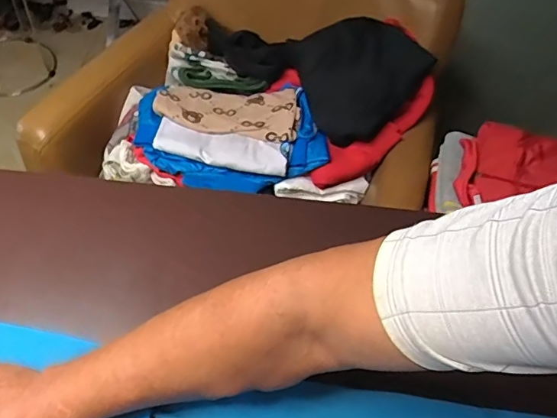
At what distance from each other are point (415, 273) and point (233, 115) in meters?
0.649

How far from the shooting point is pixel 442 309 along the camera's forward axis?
0.902 ft

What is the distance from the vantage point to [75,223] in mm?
539

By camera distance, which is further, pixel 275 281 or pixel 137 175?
pixel 137 175

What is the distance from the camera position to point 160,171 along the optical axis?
2.749 ft

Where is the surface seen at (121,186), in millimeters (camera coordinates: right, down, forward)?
(-188, -27, 568)

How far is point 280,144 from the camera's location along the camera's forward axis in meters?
0.839

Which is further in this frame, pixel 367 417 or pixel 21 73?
pixel 21 73

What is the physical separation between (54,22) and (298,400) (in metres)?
1.988

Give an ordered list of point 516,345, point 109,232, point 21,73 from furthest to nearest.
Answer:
1. point 21,73
2. point 109,232
3. point 516,345

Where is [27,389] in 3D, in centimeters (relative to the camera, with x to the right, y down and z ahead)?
(-20.7, 14.9, 37.9)

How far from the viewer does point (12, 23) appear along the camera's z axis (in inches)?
76.16

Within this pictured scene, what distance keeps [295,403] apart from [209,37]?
2.513ft

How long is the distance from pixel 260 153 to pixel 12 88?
130.1 cm

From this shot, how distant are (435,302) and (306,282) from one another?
8.6 centimetres

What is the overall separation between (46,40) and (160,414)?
1863mm

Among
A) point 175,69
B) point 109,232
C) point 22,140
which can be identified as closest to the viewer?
point 109,232

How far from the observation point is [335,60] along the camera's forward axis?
2.727 ft

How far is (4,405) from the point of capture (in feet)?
1.207

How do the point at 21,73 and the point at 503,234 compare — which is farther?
the point at 21,73

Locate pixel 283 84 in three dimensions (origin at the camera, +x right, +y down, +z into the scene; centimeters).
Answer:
(0.8, -23.6, 93.9)

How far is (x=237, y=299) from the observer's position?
34.0 cm

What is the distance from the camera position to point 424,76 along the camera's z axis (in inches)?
33.76
